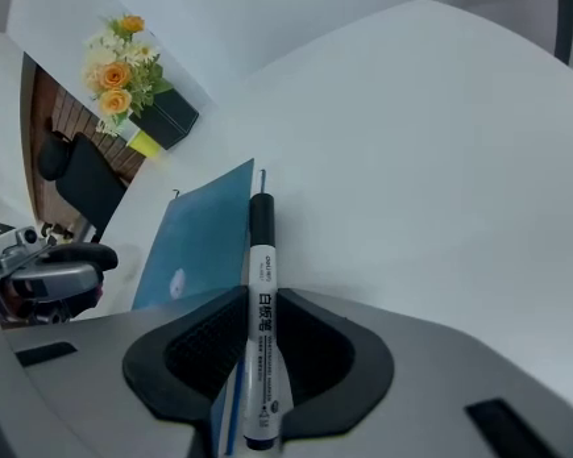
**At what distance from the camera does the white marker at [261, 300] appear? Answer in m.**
0.115m.

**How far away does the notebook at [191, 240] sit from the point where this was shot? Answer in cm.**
15.9cm.

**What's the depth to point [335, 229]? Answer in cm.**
12.1cm.

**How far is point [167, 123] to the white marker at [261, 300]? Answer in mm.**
408mm.

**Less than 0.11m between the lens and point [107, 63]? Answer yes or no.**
No.

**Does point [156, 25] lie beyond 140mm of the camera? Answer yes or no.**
Yes.

